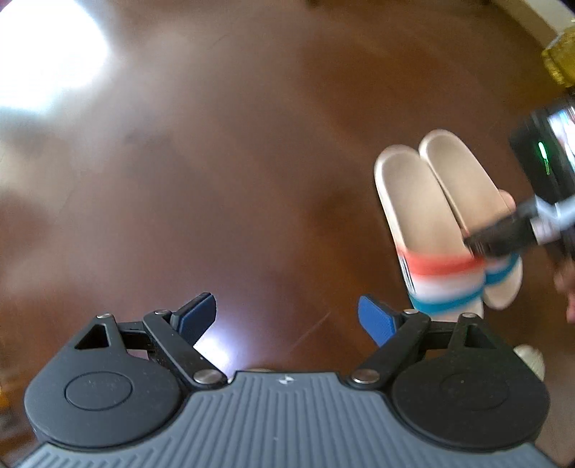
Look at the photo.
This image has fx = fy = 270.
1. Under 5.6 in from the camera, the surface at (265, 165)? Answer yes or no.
No
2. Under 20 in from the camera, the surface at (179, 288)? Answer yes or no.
Yes
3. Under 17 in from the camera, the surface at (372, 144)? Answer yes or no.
Yes
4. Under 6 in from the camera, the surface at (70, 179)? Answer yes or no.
No
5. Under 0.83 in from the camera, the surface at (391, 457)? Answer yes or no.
No
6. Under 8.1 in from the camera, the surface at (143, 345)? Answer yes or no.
Yes
